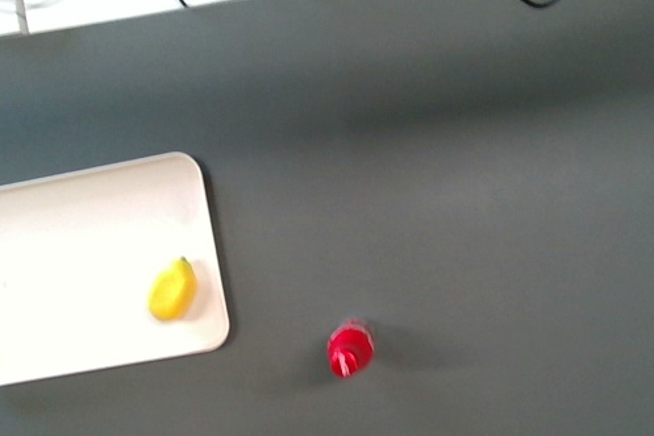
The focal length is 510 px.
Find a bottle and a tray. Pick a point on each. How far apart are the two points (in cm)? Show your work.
Bottle: at (350, 341), depth ≈ 58.9 cm
Tray: at (53, 258), depth ≈ 68.5 cm
Gap across the image ≈ 41.9 cm
Depth gap = 68.5 - 58.9 = 9.6 cm
Total distance = √(gap across the image² + depth gap²) = √(41.9² + 9.6²) = 43.0 cm
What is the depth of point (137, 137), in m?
0.677
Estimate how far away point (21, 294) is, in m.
0.688
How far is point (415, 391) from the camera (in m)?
0.679
